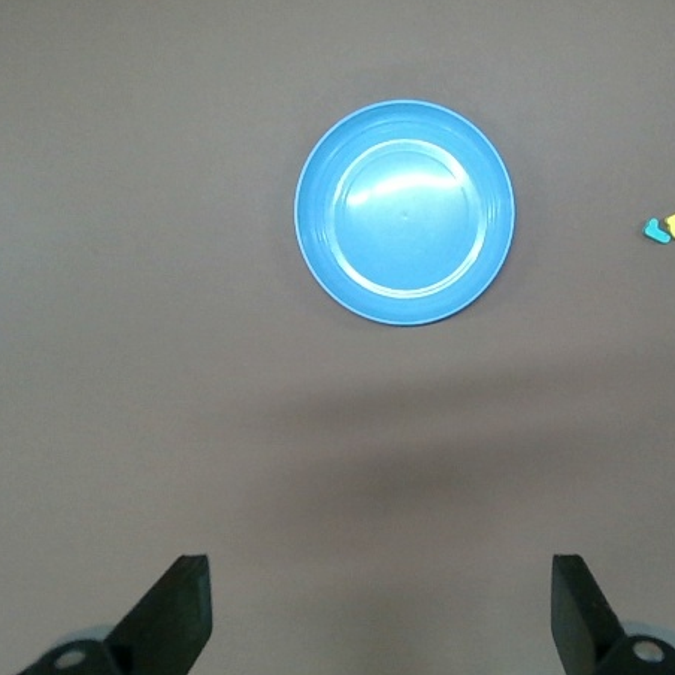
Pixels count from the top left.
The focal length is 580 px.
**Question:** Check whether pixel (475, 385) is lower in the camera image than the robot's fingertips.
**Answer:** No.

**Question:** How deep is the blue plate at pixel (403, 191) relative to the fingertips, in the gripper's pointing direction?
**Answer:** 387mm ahead.

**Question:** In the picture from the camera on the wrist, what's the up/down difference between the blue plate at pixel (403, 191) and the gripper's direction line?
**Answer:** Looks like 174mm up.

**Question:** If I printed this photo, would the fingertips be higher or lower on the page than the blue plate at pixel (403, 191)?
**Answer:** In the photo, the fingertips appear lower than the blue plate at pixel (403, 191).

